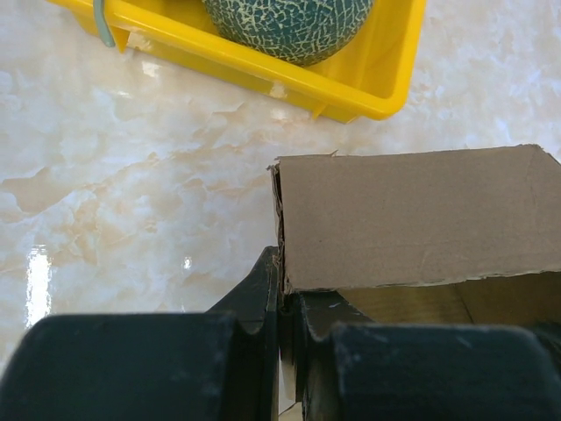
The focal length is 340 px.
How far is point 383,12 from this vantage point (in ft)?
0.956

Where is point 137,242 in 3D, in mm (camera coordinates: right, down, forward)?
(-105, 22, 243)

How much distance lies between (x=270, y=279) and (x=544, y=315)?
11.2 centimetres

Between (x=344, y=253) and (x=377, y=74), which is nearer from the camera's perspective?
(x=344, y=253)

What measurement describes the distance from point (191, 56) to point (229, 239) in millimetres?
134

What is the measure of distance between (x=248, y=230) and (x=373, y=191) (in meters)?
0.157

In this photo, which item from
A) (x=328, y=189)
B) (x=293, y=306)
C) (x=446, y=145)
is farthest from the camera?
(x=446, y=145)

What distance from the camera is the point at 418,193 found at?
0.116m

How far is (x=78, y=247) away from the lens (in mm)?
234

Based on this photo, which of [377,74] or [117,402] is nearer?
[117,402]

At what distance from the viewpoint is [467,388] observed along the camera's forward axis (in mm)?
30

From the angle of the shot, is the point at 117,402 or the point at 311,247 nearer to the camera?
the point at 117,402

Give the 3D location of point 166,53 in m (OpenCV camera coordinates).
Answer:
(-0.086, -0.115, 0.248)

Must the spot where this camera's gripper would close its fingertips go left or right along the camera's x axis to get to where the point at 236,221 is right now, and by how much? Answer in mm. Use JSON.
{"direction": "left", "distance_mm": 38}

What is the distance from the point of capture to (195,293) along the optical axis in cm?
24.8

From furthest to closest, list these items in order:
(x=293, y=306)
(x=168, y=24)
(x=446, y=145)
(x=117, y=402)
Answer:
(x=446, y=145) > (x=168, y=24) > (x=293, y=306) > (x=117, y=402)

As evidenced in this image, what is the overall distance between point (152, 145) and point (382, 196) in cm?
19.4

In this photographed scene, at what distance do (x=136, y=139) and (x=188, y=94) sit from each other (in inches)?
2.06

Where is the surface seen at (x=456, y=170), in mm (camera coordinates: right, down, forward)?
(62, -15, 124)

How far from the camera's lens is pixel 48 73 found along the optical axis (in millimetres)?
241

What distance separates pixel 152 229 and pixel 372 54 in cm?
22.5

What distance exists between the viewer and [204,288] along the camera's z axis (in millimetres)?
249

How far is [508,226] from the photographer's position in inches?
4.17

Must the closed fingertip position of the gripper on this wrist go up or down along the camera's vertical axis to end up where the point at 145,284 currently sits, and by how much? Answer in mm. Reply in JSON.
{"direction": "down", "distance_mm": 33}

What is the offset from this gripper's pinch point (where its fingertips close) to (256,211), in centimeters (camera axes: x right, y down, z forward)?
(-2.3, -1.9, 11.5)

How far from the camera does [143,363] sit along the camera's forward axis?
0.031 m

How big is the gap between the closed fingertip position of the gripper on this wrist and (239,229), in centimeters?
11.6
